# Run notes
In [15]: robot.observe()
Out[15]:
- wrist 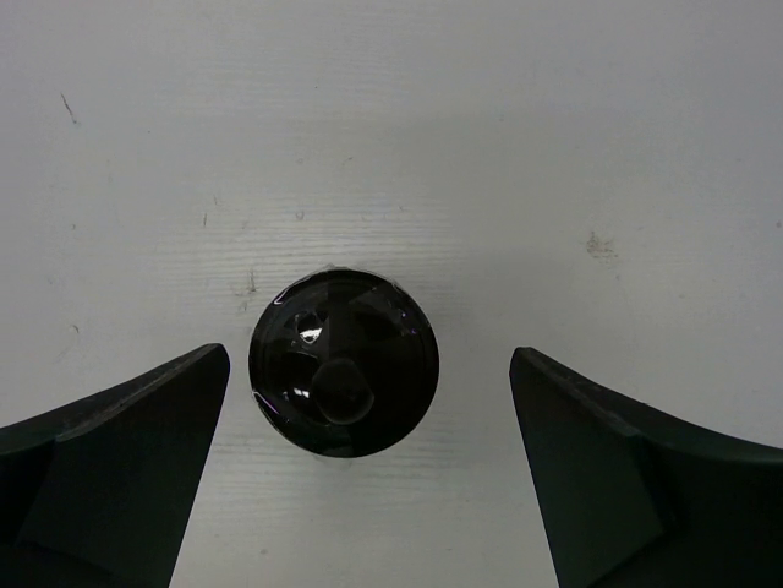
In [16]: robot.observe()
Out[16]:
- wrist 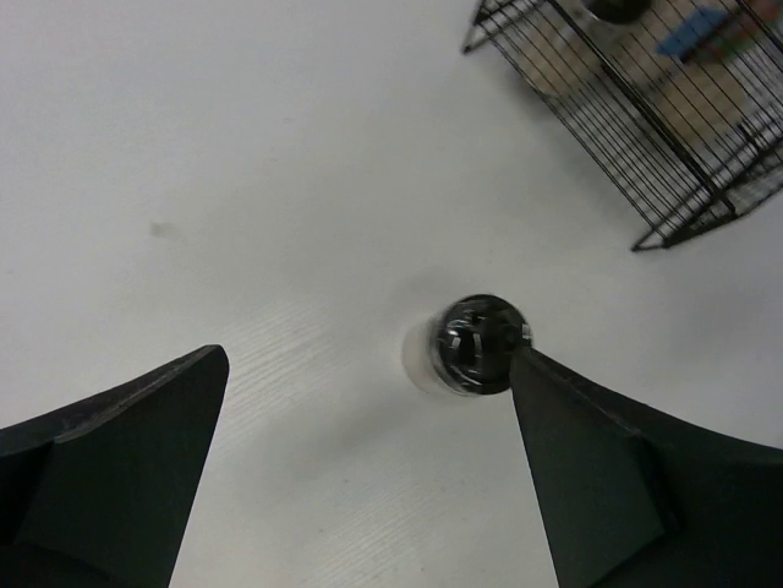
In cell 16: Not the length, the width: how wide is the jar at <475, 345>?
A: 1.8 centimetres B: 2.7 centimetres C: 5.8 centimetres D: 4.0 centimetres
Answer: C: 5.8 centimetres
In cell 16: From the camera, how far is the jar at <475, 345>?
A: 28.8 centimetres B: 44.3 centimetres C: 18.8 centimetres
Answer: A: 28.8 centimetres
